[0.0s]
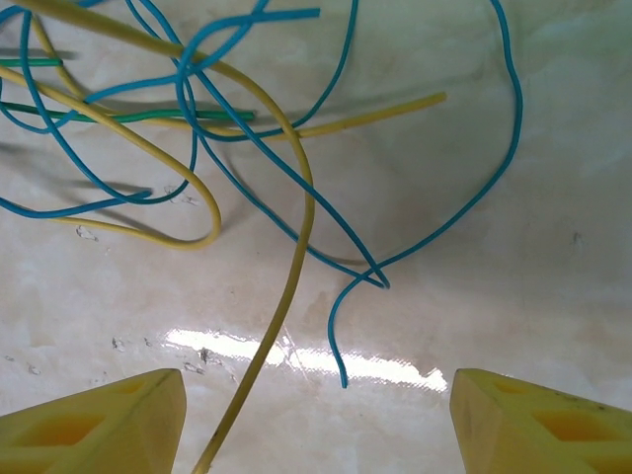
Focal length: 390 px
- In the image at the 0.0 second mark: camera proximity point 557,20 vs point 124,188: point 557,20
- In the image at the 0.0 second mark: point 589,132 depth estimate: 12.7 cm
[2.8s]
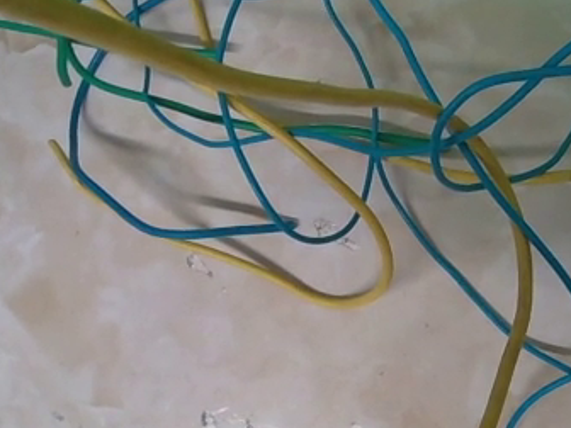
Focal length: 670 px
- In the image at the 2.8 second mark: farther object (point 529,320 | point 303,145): point 303,145
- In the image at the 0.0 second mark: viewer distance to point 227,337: 16.7 cm
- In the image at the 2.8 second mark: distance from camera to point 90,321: 25.9 cm
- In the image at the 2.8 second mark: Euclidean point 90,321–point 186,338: 4.4 cm
